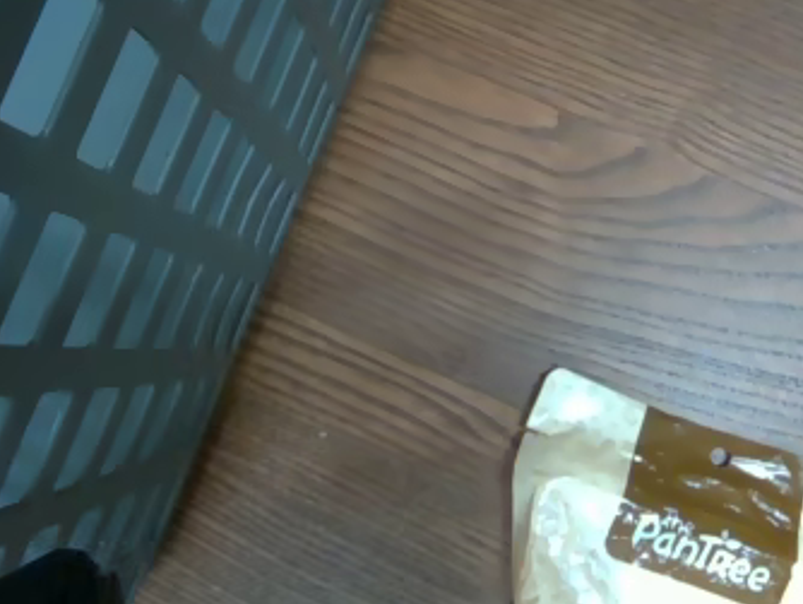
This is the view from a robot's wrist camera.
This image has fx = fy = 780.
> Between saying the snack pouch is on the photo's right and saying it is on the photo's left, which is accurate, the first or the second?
The first
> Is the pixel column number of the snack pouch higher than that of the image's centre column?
Yes
